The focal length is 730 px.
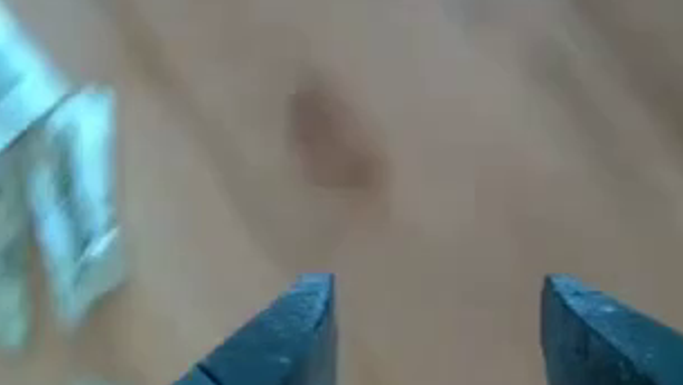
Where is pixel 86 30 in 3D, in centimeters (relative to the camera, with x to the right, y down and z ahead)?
(-7.4, -4.7, 21.5)

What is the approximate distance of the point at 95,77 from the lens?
21.4cm

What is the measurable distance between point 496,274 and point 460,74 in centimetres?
4.8

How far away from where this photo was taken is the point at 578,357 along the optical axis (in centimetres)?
8.7

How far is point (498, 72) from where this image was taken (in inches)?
6.60

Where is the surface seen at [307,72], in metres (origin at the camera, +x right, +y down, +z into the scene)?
(-0.008, -0.031, 0.187)

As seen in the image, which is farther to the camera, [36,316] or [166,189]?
[36,316]

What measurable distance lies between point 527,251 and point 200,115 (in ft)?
0.31

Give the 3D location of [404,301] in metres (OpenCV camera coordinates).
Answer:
(0.016, 0.027, 0.179)

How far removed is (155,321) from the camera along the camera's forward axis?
8.23 inches

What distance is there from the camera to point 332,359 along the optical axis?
0.310 ft

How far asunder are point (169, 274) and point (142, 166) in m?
0.03

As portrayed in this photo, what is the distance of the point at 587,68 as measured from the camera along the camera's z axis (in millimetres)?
160

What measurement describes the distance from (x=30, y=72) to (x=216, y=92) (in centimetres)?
6.3

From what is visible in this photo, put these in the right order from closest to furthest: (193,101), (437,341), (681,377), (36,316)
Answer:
1. (681,377)
2. (437,341)
3. (193,101)
4. (36,316)

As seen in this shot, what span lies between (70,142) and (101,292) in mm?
44

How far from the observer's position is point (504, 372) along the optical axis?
0.558 feet

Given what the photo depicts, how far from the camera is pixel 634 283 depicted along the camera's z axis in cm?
15.8

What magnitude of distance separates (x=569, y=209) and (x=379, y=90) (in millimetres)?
54

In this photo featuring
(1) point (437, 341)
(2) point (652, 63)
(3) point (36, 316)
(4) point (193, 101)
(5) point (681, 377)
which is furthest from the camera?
(3) point (36, 316)

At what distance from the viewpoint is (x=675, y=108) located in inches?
6.01

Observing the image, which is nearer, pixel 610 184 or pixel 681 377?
pixel 681 377

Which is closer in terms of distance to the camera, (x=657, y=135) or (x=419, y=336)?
(x=657, y=135)
